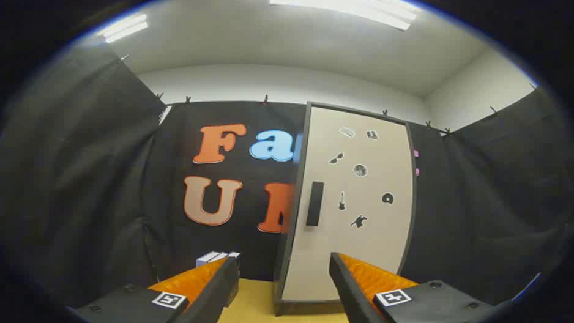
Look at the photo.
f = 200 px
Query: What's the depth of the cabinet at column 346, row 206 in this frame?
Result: 0.54 m
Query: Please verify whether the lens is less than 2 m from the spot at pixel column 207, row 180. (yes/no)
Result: yes
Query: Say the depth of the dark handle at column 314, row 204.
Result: 0.50 m
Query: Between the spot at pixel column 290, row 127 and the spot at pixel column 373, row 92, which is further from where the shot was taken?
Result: the spot at pixel column 373, row 92
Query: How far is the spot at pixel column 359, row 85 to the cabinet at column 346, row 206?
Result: 2.37 m
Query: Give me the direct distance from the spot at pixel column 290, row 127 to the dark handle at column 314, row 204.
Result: 0.78 m
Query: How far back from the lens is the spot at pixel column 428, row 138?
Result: 1.20 m
